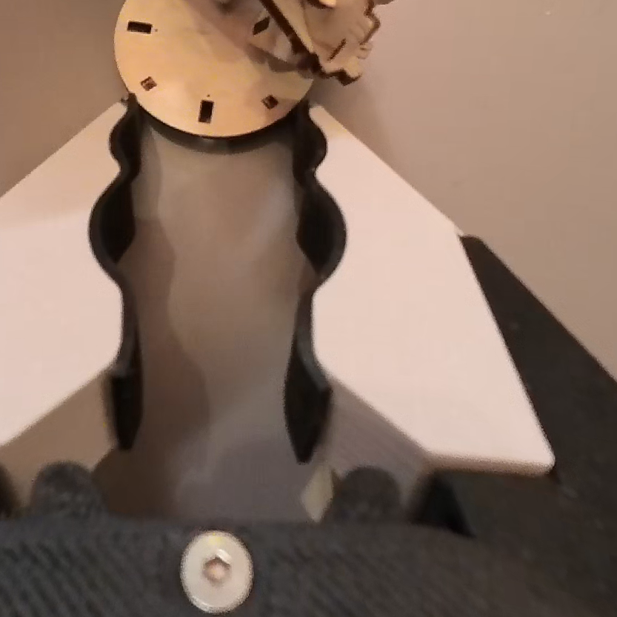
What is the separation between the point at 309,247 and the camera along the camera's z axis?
0.113m

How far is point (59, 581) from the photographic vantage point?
0.177 feet

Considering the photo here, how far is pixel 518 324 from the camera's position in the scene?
8.5 cm

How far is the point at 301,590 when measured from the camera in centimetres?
5.7

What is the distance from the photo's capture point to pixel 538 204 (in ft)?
0.523

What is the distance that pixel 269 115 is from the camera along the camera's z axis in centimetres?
13.9

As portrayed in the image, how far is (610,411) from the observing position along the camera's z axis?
7.8 cm

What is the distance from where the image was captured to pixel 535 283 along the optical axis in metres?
0.159

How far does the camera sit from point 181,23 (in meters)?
0.136
